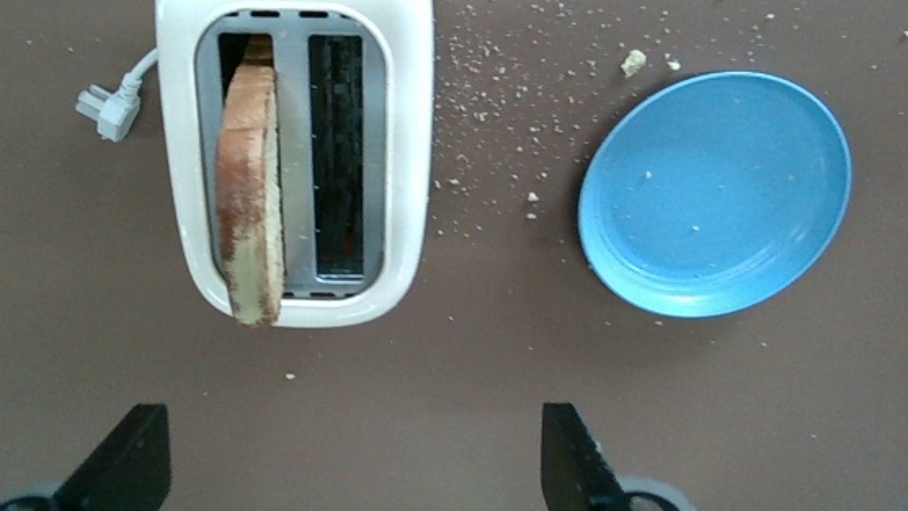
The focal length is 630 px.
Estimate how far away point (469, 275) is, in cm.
51.3
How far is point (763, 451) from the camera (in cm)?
58.4
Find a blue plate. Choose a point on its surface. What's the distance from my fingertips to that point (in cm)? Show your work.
Where the fingertips would meet: at (357, 417), depth ~ 16.4 cm
Blue plate: at (716, 188), depth ~ 47.7 cm
Ahead = object depth - fingertip depth = 47.7 - 16.4 = 31.3 cm
Right of the fingertips ~ 25.2 cm
Down from the fingertips ~ -5.5 cm
Total distance = sqrt(ahead**2 + right**2 + down**2) = sqrt(31.3**2 + 25.2**2 + (-5.5)**2) = 40.6 cm
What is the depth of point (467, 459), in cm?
58.7
